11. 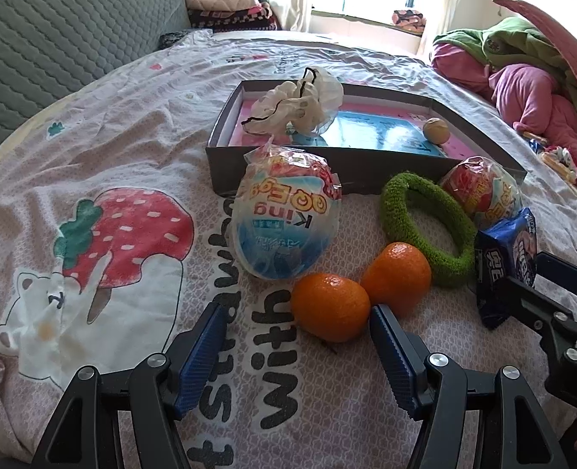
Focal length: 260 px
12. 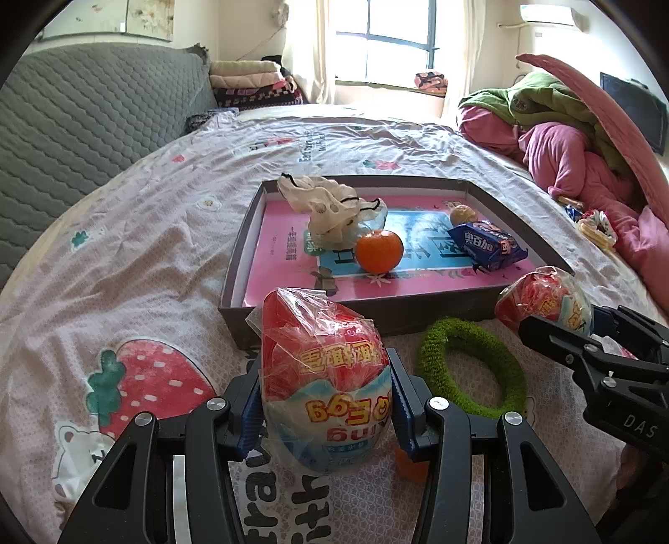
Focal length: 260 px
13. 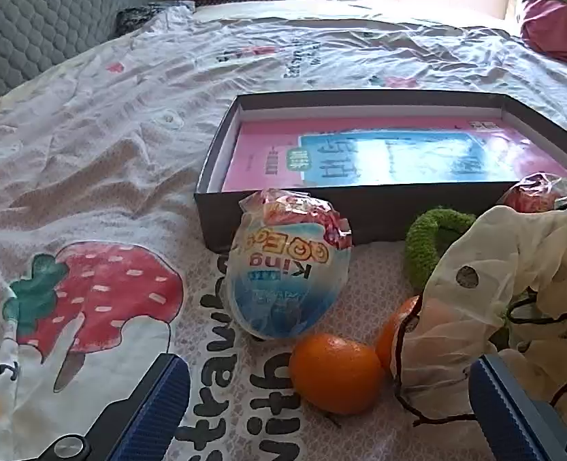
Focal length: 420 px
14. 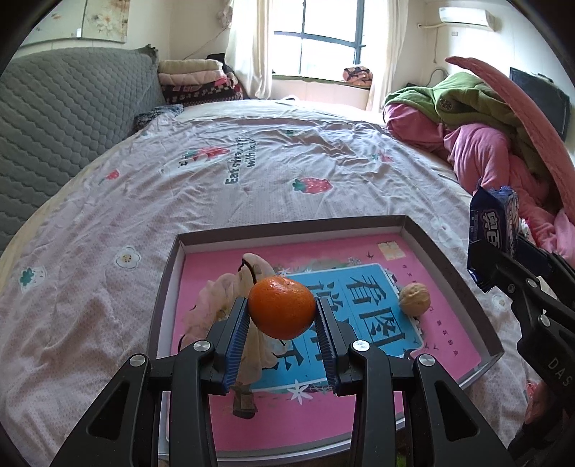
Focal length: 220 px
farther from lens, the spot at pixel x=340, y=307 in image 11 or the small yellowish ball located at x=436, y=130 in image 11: small yellowish ball located at x=436, y=130 in image 11
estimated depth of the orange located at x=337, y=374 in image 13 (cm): 15.1
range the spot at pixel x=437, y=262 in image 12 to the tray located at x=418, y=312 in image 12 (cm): 8.8
